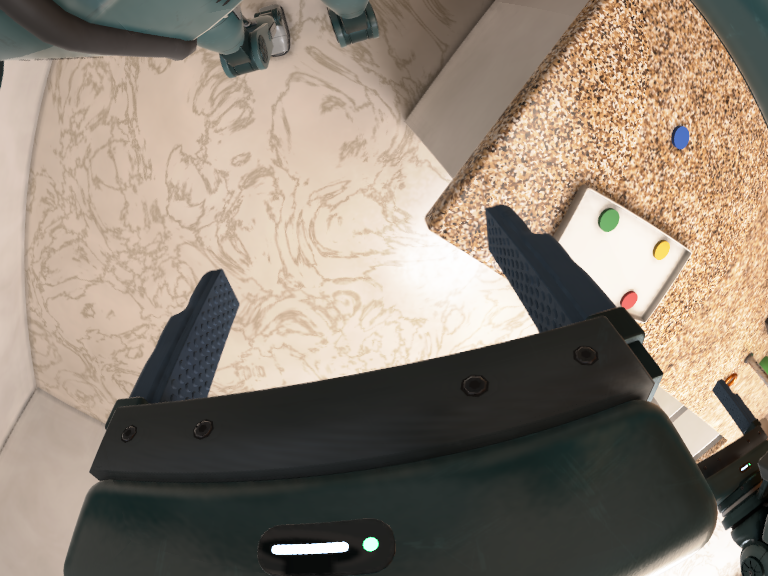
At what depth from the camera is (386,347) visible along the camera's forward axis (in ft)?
6.304

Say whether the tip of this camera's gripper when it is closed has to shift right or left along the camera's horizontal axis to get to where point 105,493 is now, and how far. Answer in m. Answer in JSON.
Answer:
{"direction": "left", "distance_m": 0.041}

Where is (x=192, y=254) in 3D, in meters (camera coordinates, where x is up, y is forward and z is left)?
(0.151, 1.531, 0.861)

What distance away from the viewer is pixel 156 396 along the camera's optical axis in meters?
0.090

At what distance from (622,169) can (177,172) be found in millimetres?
1501

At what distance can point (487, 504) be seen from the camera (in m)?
0.042

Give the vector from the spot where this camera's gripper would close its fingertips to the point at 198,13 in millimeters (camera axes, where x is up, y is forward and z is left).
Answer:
(147, 6, 96)

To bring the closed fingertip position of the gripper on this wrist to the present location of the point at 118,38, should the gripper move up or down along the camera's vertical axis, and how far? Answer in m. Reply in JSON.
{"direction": "up", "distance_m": 0.104}

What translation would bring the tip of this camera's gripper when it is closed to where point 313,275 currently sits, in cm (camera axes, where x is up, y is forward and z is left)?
(4.3, 149.5, 30.1)

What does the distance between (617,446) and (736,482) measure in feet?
1.263

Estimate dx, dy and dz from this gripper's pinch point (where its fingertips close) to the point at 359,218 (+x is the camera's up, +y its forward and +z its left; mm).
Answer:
(272, 1361, 88)

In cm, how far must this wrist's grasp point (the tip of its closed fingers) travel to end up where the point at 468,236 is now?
46.0

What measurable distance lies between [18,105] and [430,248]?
1943 mm

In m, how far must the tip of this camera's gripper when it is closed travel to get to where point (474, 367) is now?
0.097

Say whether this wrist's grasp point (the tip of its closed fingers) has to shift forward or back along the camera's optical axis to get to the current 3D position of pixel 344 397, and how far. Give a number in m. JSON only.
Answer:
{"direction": "back", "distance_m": 0.089}

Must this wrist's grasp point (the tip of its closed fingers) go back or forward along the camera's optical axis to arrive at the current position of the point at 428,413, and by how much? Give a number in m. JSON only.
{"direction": "back", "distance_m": 0.095}

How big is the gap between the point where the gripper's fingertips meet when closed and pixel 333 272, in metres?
1.510

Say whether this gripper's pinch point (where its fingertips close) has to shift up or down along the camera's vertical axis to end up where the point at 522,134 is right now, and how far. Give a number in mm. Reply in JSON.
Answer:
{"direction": "up", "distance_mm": 213}

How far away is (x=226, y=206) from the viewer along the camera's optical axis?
4.679 ft

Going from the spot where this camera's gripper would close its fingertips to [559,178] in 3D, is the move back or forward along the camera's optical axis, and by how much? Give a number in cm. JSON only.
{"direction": "forward", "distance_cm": 38.2}
